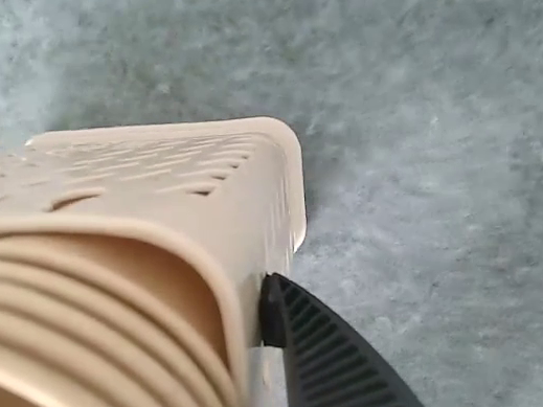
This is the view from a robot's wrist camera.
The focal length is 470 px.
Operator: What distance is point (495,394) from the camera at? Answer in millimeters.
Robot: Around 257 millimeters.
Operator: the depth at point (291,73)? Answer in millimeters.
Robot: 244 millimeters or so.
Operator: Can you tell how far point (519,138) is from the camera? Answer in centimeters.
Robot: Around 23.4 centimeters.
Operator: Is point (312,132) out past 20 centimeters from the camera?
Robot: yes
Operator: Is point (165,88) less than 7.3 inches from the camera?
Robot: no
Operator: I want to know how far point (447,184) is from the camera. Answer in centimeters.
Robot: I'd say 24.1 centimeters.
